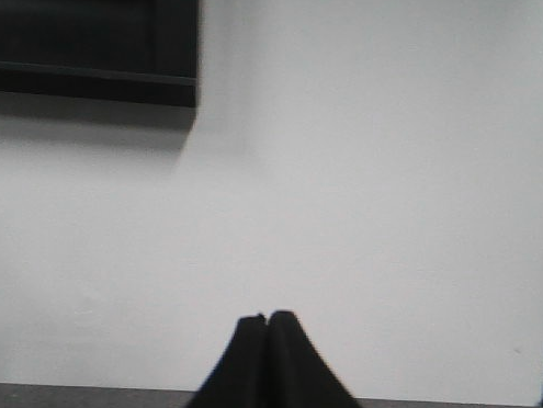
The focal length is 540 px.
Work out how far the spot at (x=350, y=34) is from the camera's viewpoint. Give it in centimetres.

About 54.9 centimetres.

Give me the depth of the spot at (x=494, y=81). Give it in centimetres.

About 57.0 centimetres.

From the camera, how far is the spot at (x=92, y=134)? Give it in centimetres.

About 54.1 centimetres.

